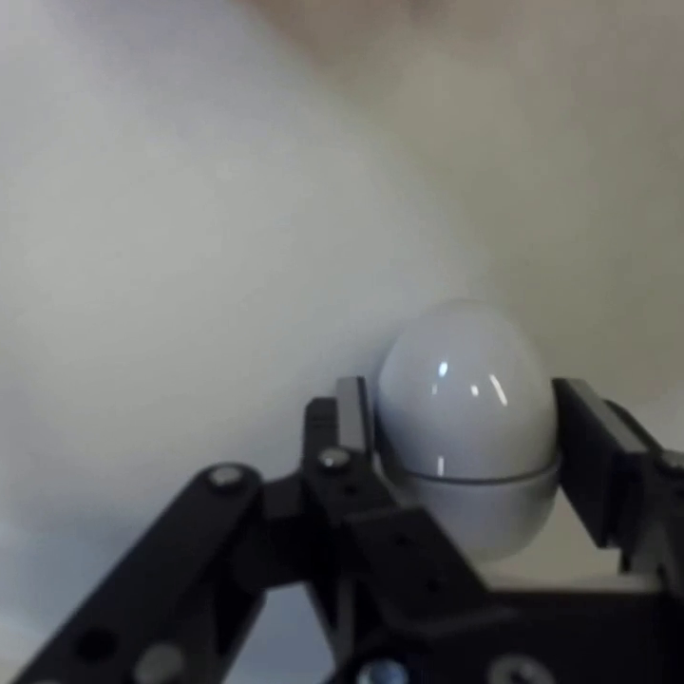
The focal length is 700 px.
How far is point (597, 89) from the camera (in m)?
0.156
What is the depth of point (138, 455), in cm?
16.9
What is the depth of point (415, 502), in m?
0.147
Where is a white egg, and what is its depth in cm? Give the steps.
Location: (465, 402)
Opposite edges: (454, 302), (482, 557)
Size in the image = √((482 - 454)² + (557 - 302)²) = 257 px
Real size ≈ 5.5 cm
Depth = focal length · real size / size in the image = 700 · 5.5 / 257 = 15.0 cm
